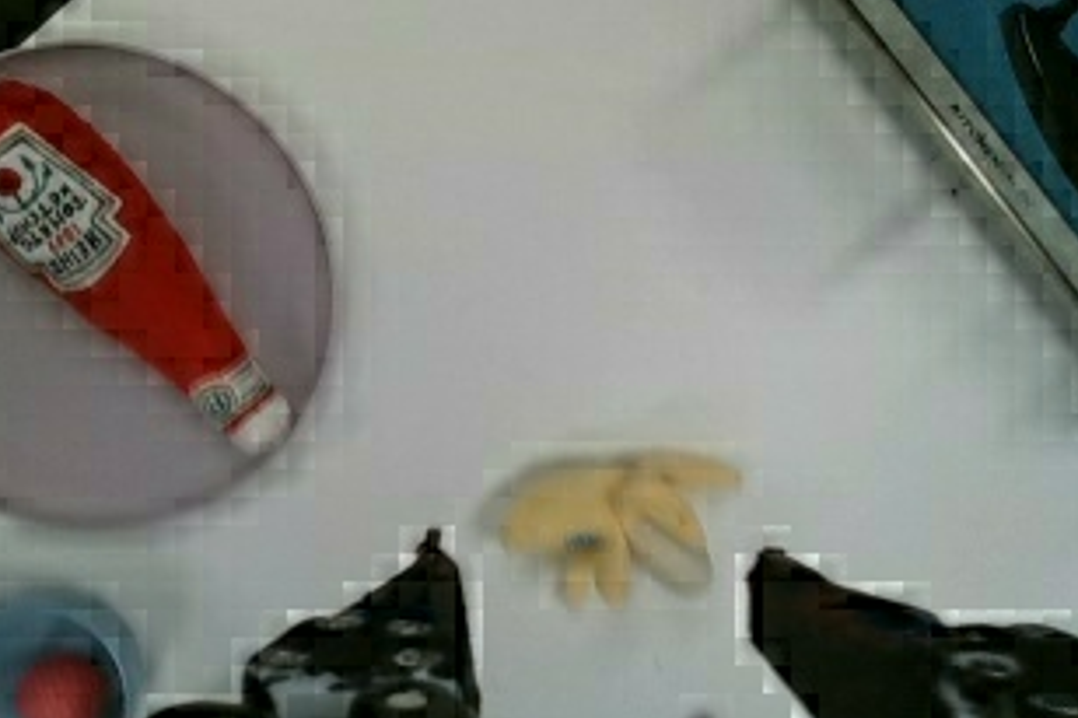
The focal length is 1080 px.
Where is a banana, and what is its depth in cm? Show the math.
Position in the image: (614, 516)
Edges: (606, 456), (622, 603)
Span in the image = √((622 - 606)² + (603 - 456)²) = 148 px
Physical span ≈ 7.9 cm
Depth = focal length × physical span / span in the image = 1080 × 7.9 / 148 = 57.6 cm
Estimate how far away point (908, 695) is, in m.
0.133
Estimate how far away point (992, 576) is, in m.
0.579
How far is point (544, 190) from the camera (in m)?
0.582
